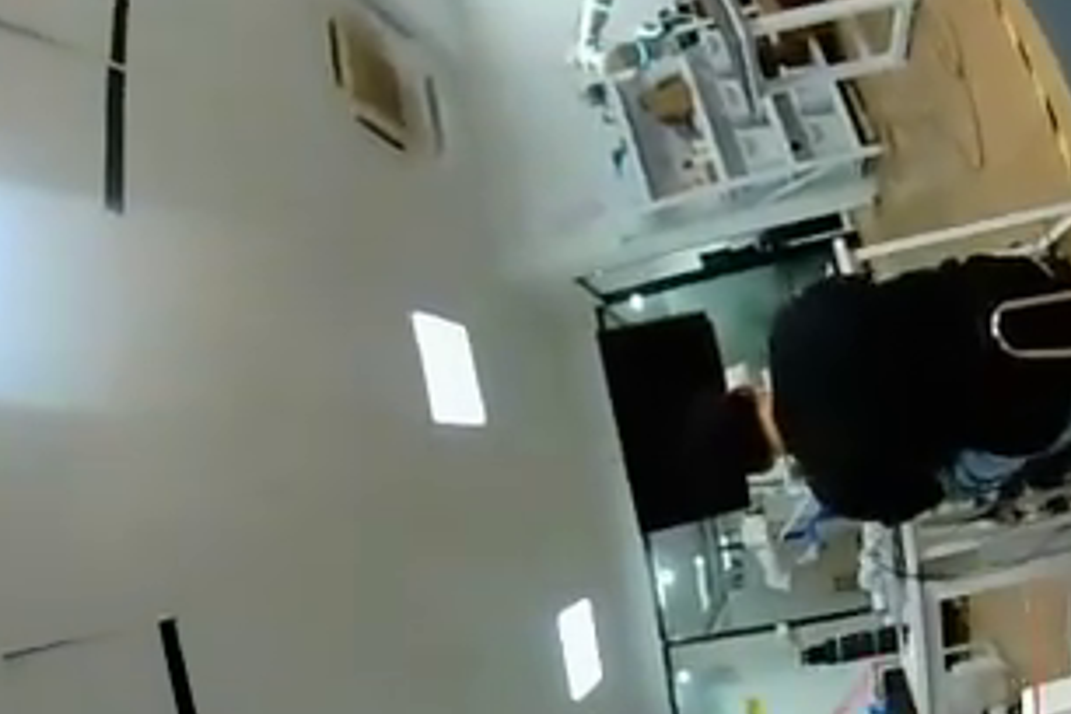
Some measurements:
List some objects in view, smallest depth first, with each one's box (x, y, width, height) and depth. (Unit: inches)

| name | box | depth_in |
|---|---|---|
| computer monitor | [598, 312, 151, 220] | 82.9 |
| ceiling air vent | [329, 14, 87, 136] | 145.5 |
| ceiling light panel | [413, 312, 73, 115] | 153.2 |
| ceiling light panel | [556, 598, 46, 102] | 188.9 |

